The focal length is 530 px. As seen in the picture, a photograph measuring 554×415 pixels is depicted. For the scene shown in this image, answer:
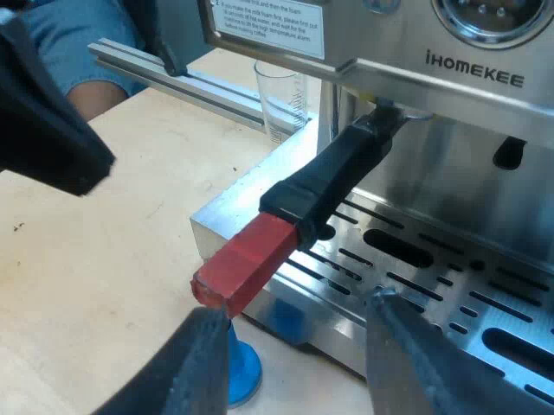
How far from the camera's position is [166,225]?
0.52 metres

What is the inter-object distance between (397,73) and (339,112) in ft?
0.60

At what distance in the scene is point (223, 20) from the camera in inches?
10.87

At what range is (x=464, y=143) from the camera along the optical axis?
14.31 inches

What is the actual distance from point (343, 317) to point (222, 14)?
20.7 cm

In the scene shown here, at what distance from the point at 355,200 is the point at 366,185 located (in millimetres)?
16

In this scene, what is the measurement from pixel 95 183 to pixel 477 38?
172mm

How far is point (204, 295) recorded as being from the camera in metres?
0.21

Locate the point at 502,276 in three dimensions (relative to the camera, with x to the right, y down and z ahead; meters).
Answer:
(0.153, 0.042, 0.374)

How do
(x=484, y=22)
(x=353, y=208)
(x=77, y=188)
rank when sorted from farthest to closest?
1. (x=353, y=208)
2. (x=77, y=188)
3. (x=484, y=22)

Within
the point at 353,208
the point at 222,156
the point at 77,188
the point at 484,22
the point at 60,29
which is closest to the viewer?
the point at 484,22

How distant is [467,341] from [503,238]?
0.09 meters

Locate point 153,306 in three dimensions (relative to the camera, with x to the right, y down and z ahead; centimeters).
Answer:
(-11.1, 7.6, 44.9)

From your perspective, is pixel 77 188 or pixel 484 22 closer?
pixel 484 22

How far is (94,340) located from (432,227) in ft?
0.93

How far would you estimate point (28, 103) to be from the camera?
0.22 m

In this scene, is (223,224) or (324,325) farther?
(223,224)

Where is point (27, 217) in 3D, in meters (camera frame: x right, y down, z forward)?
(-0.263, 0.000, 0.545)

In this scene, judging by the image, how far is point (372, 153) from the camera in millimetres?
272

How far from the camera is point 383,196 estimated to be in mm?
439

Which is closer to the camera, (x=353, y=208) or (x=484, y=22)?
(x=484, y=22)

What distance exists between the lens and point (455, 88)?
21.7cm

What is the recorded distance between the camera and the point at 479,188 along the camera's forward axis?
37.8cm
